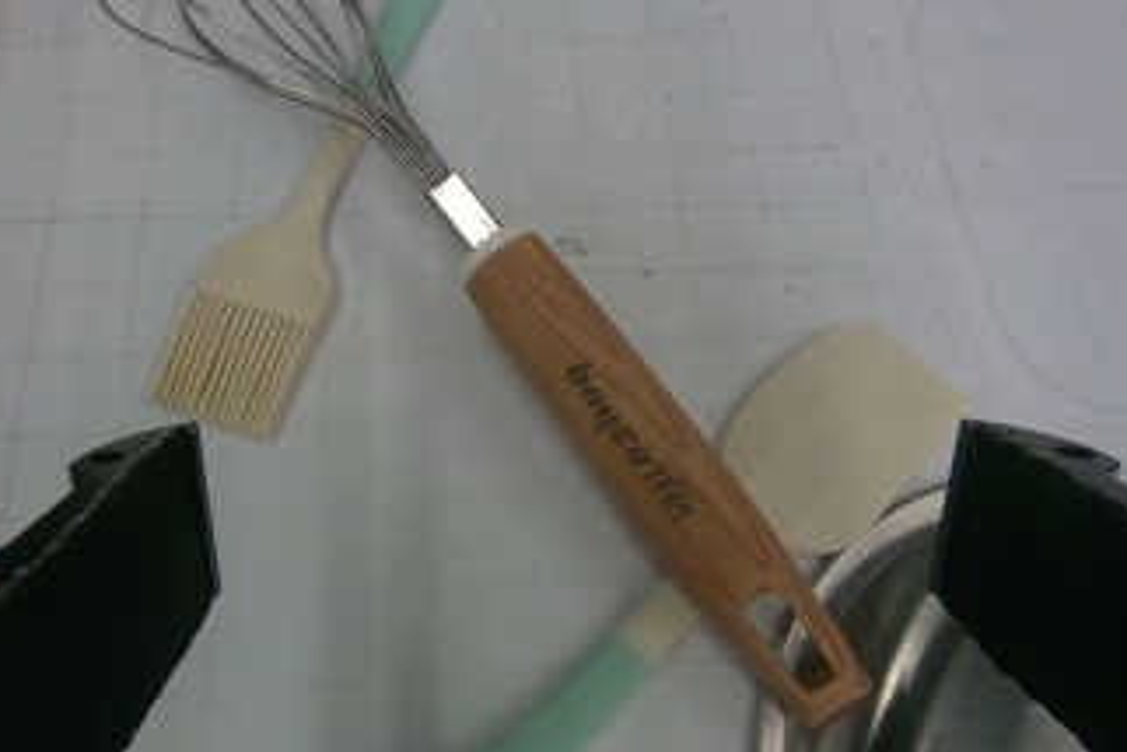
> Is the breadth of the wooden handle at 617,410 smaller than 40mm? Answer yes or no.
Yes
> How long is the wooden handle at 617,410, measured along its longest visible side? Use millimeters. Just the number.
118
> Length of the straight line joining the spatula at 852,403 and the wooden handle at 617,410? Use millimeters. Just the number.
70
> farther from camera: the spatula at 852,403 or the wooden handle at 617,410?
spatula
